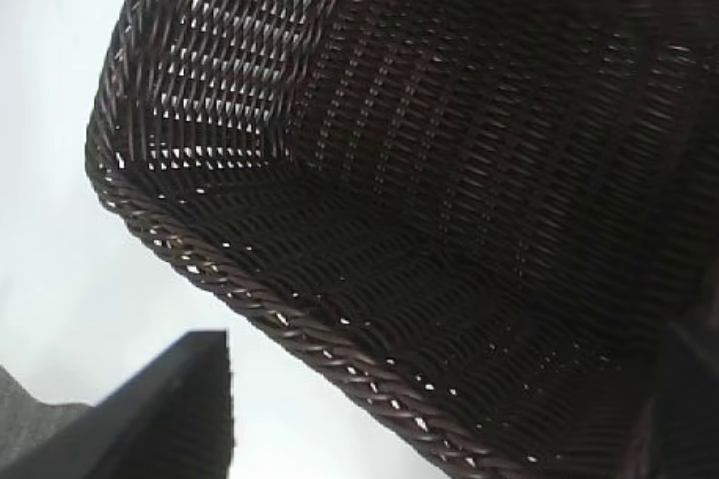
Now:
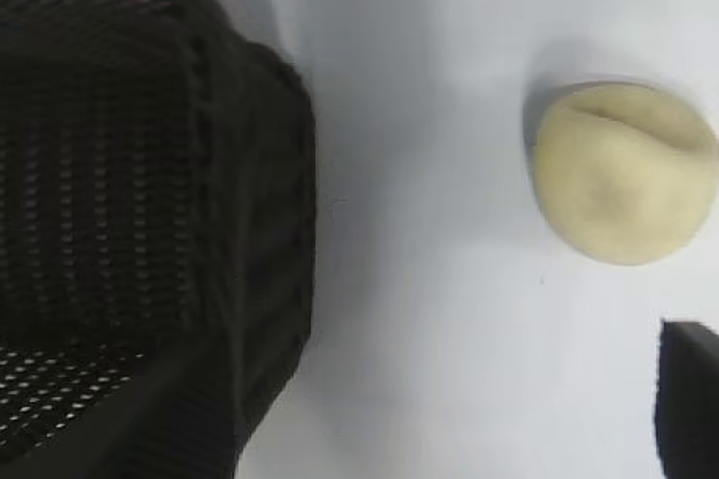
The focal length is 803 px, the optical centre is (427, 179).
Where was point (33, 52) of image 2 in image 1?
out of view
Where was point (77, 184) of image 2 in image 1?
[494, 113]
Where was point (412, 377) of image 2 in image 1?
out of view
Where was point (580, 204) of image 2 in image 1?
out of view
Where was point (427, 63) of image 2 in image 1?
out of view
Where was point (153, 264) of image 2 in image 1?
[543, 216]
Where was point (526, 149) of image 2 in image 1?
out of view
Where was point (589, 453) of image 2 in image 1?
out of view
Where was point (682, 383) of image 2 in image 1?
on the gripper
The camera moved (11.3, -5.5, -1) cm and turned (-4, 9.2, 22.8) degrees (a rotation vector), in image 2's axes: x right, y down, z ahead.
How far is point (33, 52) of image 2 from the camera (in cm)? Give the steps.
Match in image 1: out of view, so can't triangulate
Depth ≈ 34.2 cm
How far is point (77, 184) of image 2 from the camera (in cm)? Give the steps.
Match in image 1: (494, 113)
Lens distortion: small
With the camera's turn undone = (494, 113) rotated by (4, -9.2, -22.8) degrees = (326, 62)
Shift in x = 326 - 77 = 249 px
Pixels from centre = 326 - 427 = -101 px
Depth = (focal length · move right - pixels from centre · move ahead) / shift = (803 · 11.3 - (-101) · (-1)) / 249 = (9073.9 - 101) / 249 = 8972.9 / 249 = 36.0 cm
